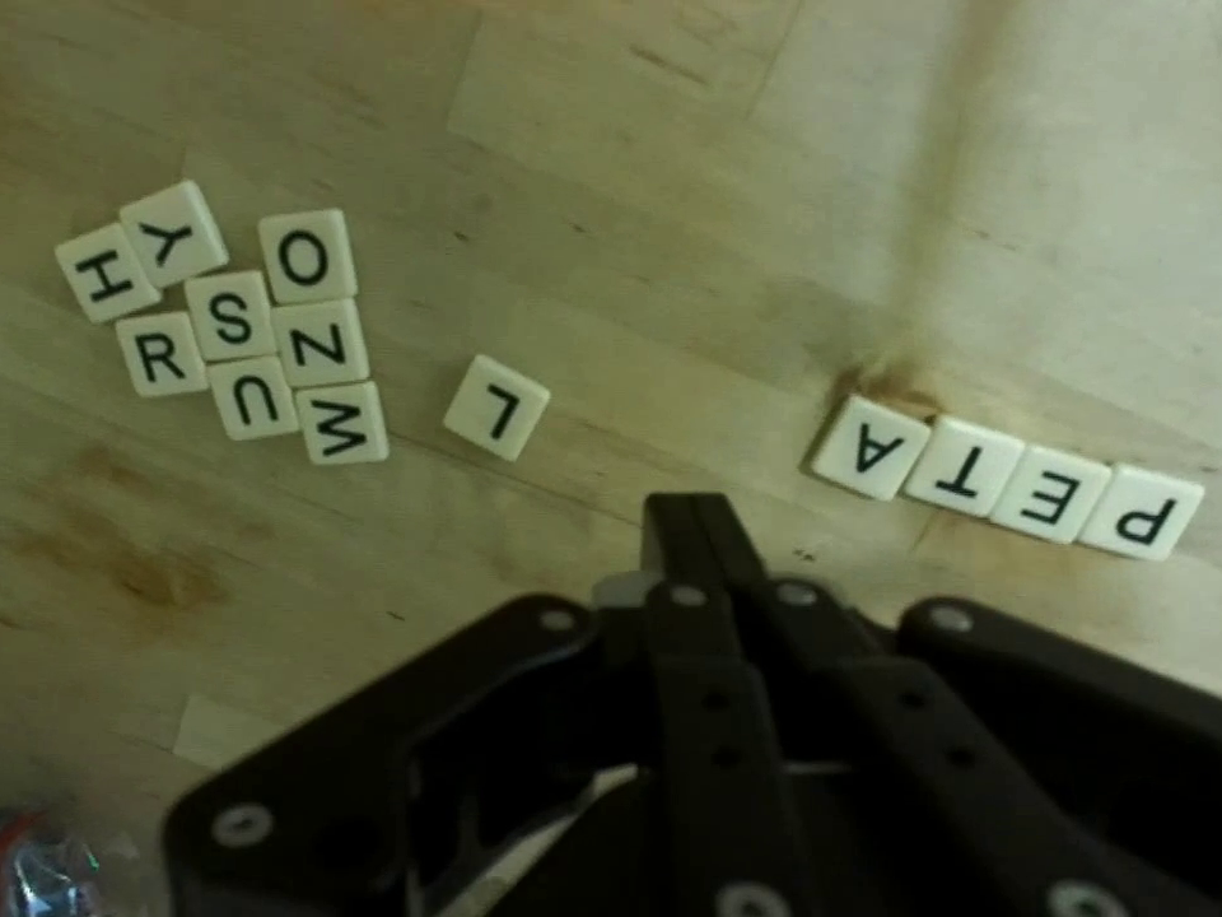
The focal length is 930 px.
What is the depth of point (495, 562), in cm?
22.6
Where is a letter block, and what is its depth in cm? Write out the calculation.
Position in the image: (968, 469)
Edges: (942, 507), (985, 428)
Span in the image = √((985 - 942)² + (507 - 428)²) = 90 px
True span ≈ 1.9 cm
Distance from the camera = focal length × true span / span in the image = 930 × 1.9 / 90 = 19.6 cm
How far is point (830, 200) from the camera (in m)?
0.184
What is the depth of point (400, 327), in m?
0.206
